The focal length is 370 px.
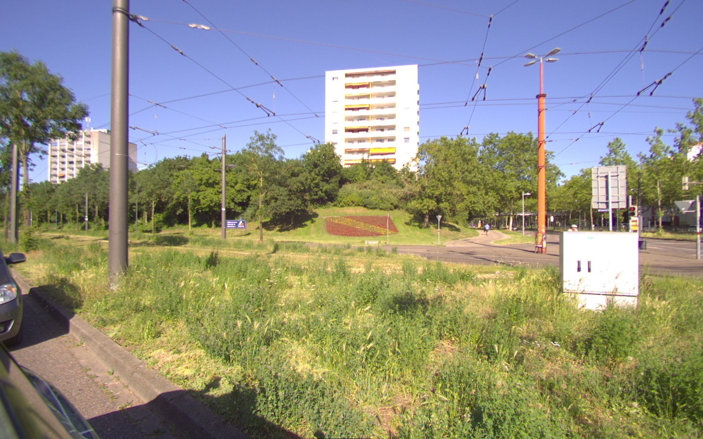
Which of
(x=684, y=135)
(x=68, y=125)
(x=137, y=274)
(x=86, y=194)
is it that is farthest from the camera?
(x=86, y=194)

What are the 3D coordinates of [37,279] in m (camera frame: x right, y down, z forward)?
(-7.46, 1.45, 8.85)

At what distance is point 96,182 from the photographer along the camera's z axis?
52.3 meters

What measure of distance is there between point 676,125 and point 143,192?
55392 millimetres

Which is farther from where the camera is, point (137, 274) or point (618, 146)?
point (618, 146)

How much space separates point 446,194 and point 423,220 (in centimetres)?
647

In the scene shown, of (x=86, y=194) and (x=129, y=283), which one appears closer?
(x=129, y=283)

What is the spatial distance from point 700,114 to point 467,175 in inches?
1490

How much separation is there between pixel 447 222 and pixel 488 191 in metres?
21.4

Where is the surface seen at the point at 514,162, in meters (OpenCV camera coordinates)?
(32.13, -10.29, 69.67)

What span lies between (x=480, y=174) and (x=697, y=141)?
34.4 m

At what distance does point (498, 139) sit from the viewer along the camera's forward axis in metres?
73.3

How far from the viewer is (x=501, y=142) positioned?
2844 inches

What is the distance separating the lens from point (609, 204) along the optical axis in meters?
29.0

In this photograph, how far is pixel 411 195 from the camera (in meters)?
53.4

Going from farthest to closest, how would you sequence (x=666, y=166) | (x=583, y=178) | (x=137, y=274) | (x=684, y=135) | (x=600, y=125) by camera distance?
(x=583, y=178) > (x=666, y=166) > (x=684, y=135) > (x=600, y=125) > (x=137, y=274)

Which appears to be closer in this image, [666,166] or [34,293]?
[34,293]

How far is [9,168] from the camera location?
2410 cm

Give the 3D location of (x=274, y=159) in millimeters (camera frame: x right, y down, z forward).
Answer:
(-5305, -4280, 27196)

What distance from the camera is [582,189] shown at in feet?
214

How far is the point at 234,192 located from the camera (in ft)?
178

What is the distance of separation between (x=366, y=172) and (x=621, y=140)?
38505 millimetres

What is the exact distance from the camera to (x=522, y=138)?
2722 inches
